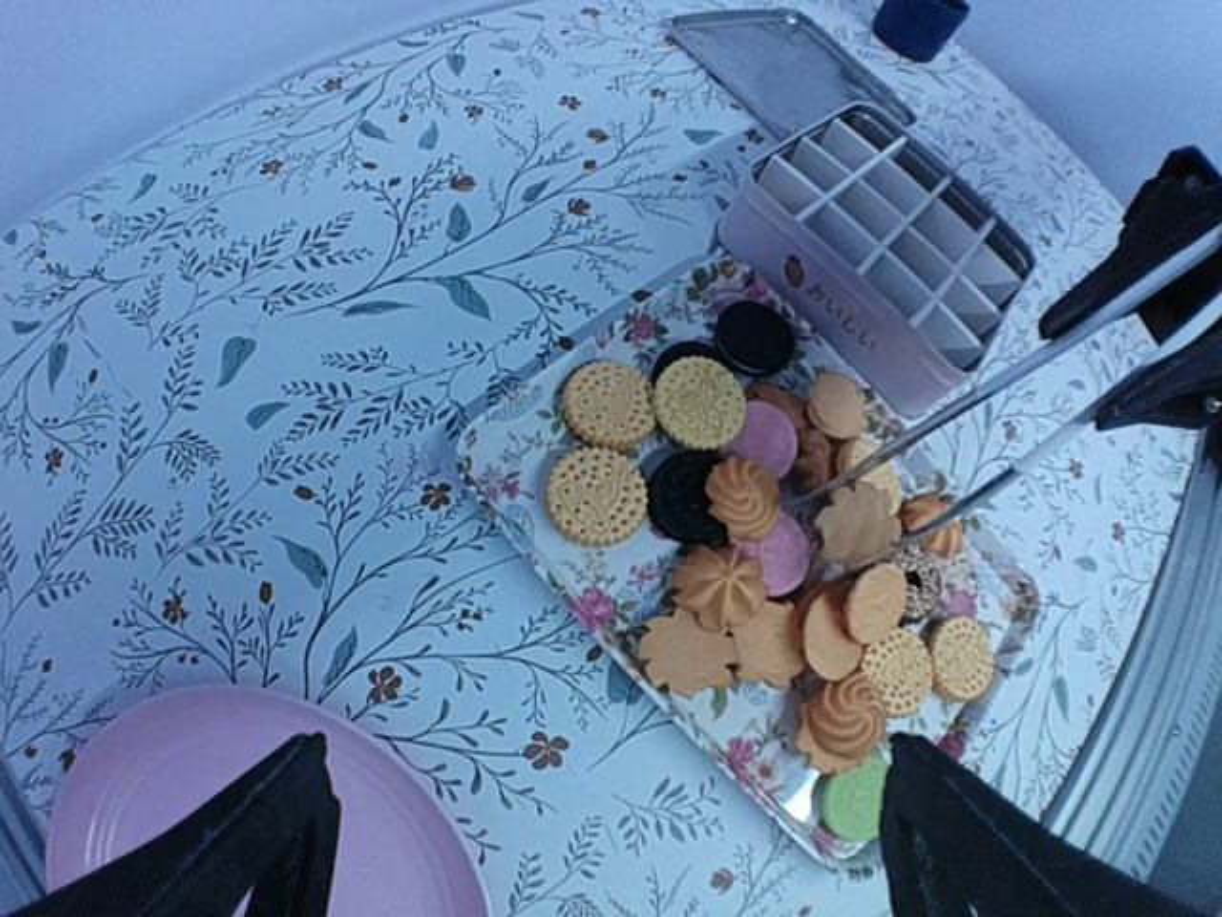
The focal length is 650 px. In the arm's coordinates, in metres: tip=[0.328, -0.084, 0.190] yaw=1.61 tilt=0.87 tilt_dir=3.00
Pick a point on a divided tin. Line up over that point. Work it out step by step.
Divided tin: at (888, 218)
Where the gripper would land: (518, 735)
Offset right in the picture: about 0.212 m
Offset up in the picture: about 0.290 m
Picture right, in the arm's axes = (cos(yaw), sin(yaw)) = (cos(1.61), sin(1.61)) = (-0.039, 0.999)
Picture up, in the arm's axes = (-sin(yaw), cos(yaw)) = (-0.999, -0.039)
Move = offset right * picture right + offset up * picture up = 0.212 * (-0.039, 0.999) + 0.290 * (-0.999, -0.039) = (-0.298, 0.200) m
New position = tip + move = (0.328, -0.084) + (-0.298, 0.200) = (0.030, 0.116) m
Distance to move = sqrt((-0.298)^2 + 0.200^2) = 0.359 m
Lined up already (within 0.02 m)? 0.359 >= 0.02, so no
